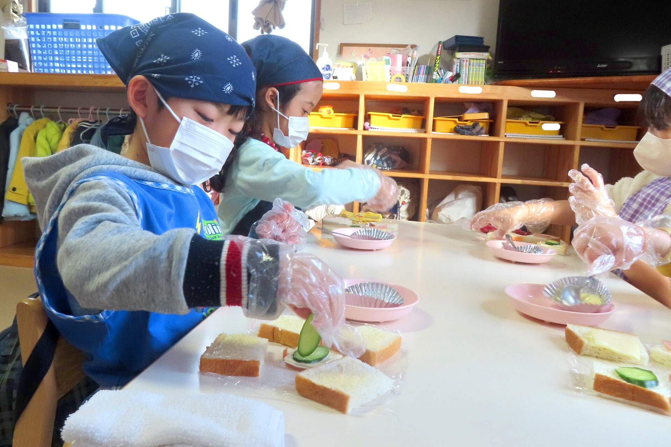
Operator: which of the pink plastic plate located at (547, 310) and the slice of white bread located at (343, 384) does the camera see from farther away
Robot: The pink plastic plate.
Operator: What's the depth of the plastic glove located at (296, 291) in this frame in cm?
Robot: Roughly 59.4 cm.
